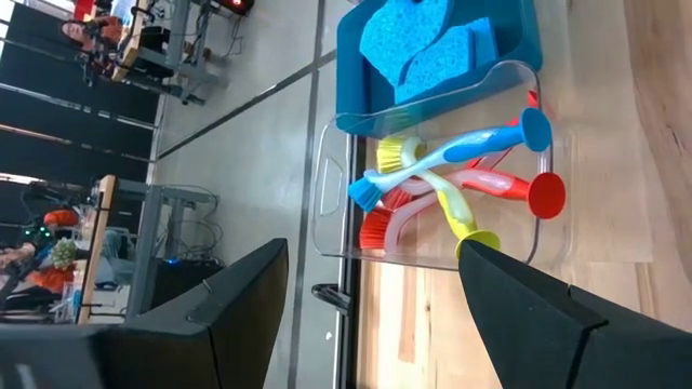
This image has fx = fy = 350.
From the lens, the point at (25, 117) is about 12.3 ft away.
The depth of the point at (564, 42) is 1.1 ft.
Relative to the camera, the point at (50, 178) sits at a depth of 12.8 ft.
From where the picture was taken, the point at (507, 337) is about 0.3 ft away.
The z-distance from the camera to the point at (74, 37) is 10.3 ft.
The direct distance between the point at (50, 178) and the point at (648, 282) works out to 16.8 ft.
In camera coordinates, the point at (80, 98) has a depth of 13.3 ft.
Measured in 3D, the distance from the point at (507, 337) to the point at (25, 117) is 17.0 ft.
